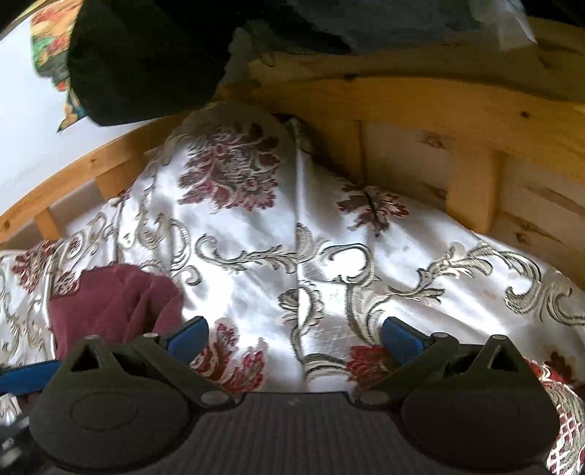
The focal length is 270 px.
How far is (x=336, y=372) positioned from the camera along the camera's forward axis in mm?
131

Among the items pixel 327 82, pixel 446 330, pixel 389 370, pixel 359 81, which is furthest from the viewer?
pixel 327 82

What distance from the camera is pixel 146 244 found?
341 mm

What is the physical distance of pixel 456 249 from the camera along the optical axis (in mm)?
206

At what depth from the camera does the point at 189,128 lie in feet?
1.27

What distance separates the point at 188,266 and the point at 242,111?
0.878 ft

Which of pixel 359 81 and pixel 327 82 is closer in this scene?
pixel 359 81

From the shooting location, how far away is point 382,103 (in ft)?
0.78

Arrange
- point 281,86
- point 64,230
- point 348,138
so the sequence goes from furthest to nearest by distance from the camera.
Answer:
1. point 64,230
2. point 281,86
3. point 348,138

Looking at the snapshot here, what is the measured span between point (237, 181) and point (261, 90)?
247 millimetres

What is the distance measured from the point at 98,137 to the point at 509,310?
73.4 centimetres

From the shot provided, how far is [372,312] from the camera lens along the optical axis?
165 mm

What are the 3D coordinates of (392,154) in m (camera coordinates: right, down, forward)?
(0.111, -0.116, 0.282)

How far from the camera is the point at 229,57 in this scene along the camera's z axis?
260 millimetres

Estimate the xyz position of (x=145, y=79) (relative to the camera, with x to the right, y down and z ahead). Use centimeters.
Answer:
(-17.3, -20.3, 22.9)

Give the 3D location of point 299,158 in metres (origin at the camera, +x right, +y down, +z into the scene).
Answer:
(0.005, -0.115, 0.309)

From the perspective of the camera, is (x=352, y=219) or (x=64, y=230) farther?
(x=64, y=230)

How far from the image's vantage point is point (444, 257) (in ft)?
0.67

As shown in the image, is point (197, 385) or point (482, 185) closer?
point (197, 385)

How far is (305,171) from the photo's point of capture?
298 mm

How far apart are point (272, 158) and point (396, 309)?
26.7 cm

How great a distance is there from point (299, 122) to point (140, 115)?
23.0 cm

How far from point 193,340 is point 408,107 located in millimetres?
257
